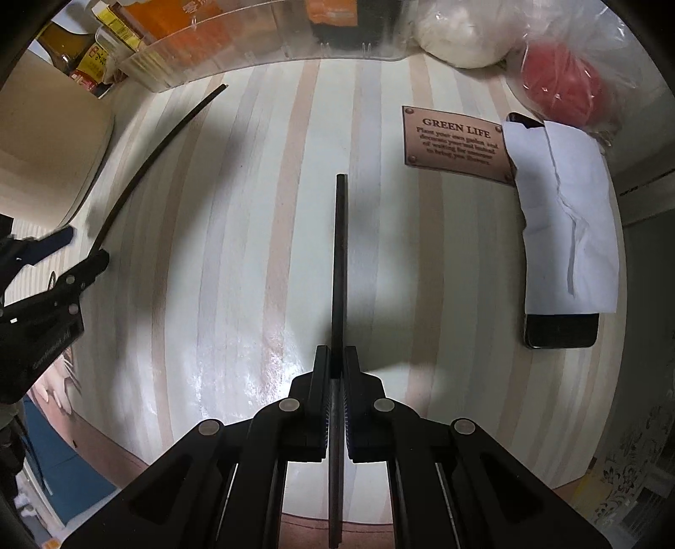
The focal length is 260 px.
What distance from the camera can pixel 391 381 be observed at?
0.442 feet

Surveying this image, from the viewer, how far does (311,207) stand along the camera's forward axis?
142 millimetres

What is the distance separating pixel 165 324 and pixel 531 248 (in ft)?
0.784

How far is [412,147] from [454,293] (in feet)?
0.300

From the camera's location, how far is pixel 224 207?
5.81 inches

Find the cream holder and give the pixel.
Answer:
(46, 160)

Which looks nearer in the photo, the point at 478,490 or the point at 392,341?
the point at 478,490

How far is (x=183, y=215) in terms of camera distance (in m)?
0.151

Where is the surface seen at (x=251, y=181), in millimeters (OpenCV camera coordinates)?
(-54, -67, 147)

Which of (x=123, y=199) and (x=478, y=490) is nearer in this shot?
(x=478, y=490)

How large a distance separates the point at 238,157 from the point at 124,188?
123mm

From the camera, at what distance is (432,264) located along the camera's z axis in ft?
0.442

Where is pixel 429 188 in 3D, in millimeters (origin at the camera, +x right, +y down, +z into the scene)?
(53, -58, 136)

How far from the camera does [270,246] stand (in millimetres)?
144

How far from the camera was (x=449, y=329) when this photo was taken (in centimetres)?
13.3

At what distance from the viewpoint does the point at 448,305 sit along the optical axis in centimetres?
13.3

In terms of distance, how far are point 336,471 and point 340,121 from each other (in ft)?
0.705

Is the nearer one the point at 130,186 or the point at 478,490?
the point at 478,490
